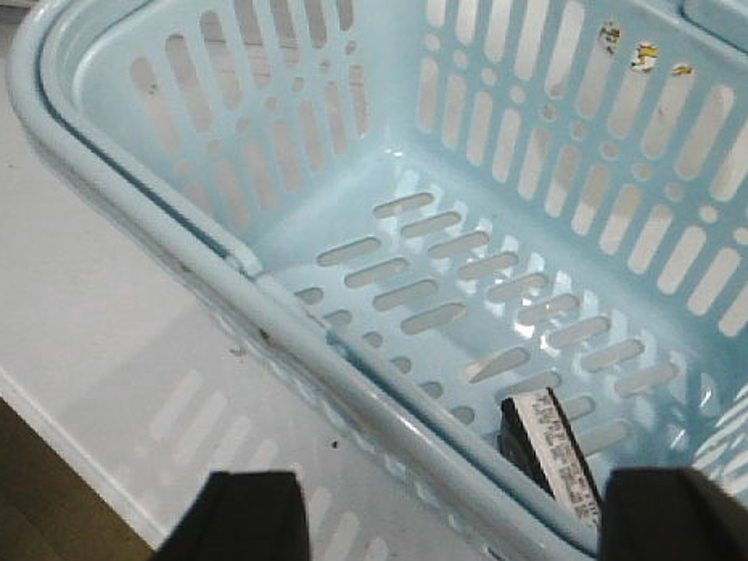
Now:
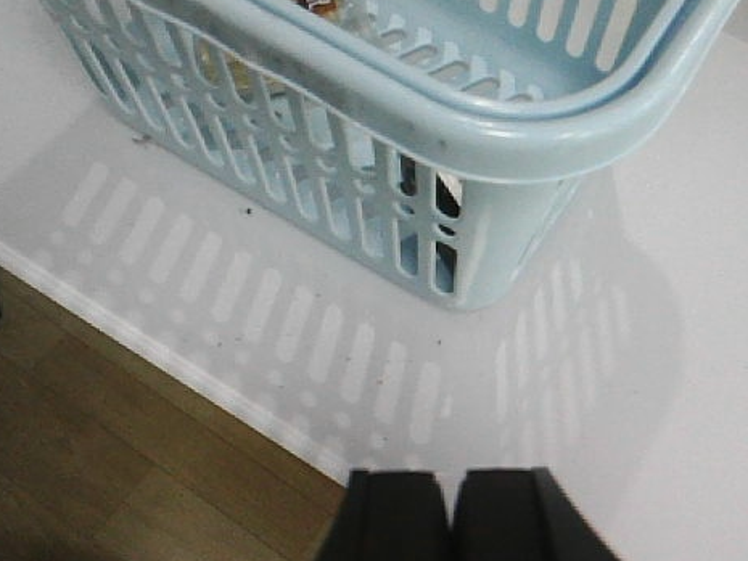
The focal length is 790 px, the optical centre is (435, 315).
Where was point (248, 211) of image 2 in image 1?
[334, 444]
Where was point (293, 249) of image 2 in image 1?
[375, 494]
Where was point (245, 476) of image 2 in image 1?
out of view
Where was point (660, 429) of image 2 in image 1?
out of view
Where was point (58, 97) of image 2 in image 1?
[165, 294]
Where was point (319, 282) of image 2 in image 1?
[397, 536]
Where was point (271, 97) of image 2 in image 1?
hidden
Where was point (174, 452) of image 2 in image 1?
hidden
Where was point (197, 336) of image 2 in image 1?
out of view
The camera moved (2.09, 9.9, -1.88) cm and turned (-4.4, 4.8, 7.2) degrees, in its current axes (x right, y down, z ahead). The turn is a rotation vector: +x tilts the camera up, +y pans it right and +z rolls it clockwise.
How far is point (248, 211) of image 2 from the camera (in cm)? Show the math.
In image 1: (334, 444)
Lens distortion: small
Corrected for the turn = (334, 444) rotated by (4.4, -4.8, -7.2) degrees = (281, 400)
Disparity in y = 400 - 211 = 189 px
Pixels from centre = 400 - 315 = 85 px
Depth = (focal length · move down - pixels from centre · move ahead) / disparity = (790 · 9.9 - 85 · (-1.88)) / 189 = (7821 - (-159.8)) / 189 = 7980.8 / 189 = 42.2 cm
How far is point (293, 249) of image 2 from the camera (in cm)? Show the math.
In image 1: (375, 494)
Lens distortion: small
Corrected for the turn = (375, 494) rotated by (4.4, -4.8, -7.2) degrees = (328, 443)
Disparity in y = 443 - 249 = 194 px
Pixels from centre = 443 - 315 = 128 px
Depth = (focal length · move down - pixels from centre · move ahead) / disparity = (790 · 9.9 - 128 · (-1.88)) / 194 = (7821 - (-240.64)) / 194 = 8061.64 / 194 = 41.6 cm
